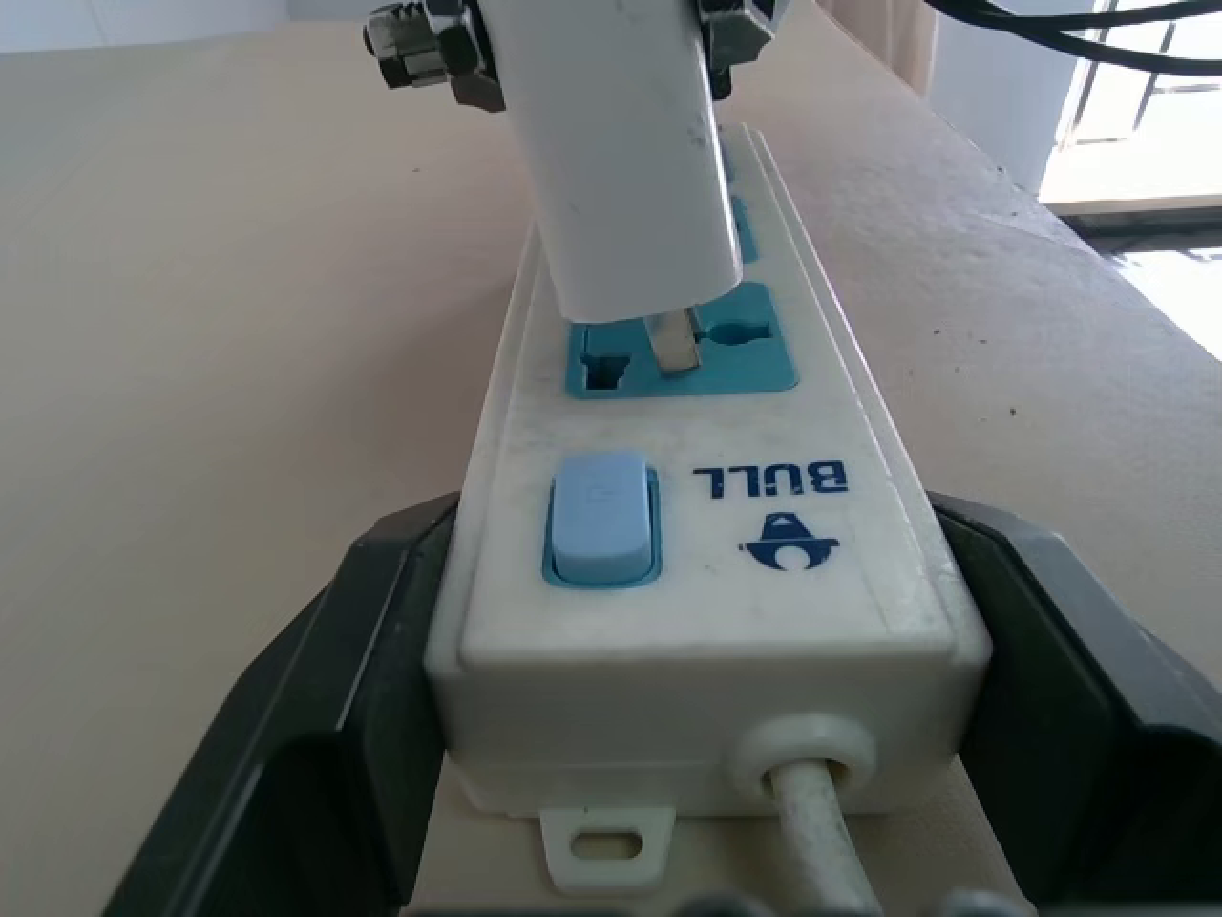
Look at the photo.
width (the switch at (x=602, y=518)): 1.2 cm
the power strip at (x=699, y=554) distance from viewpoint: 8.3 cm
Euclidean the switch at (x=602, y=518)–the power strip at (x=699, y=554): 1.1 cm
